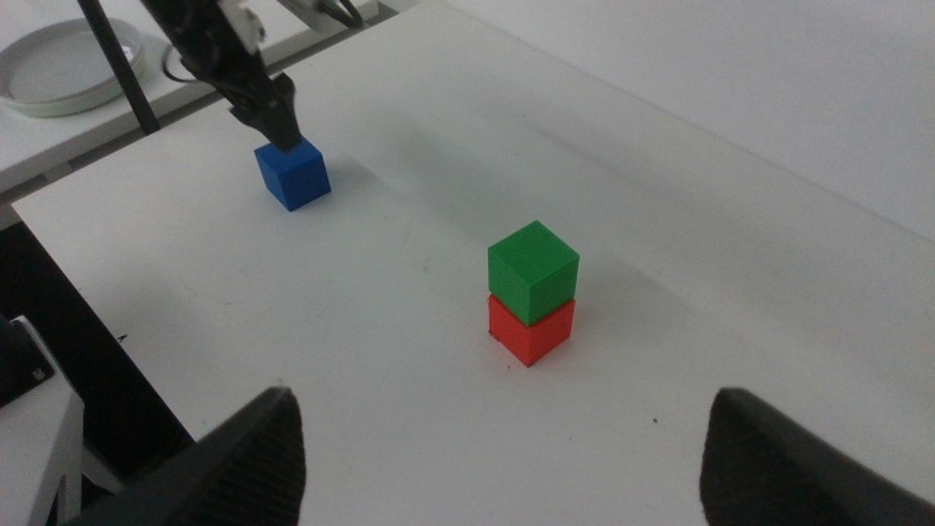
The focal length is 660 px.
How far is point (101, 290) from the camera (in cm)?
61.8
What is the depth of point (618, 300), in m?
0.59
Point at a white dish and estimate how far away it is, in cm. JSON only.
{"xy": [60, 82], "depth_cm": 81.6}
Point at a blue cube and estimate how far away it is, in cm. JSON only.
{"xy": [294, 170], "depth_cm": 65.1}
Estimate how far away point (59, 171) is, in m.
0.77
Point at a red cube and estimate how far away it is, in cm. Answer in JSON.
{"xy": [533, 341], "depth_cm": 52.5}
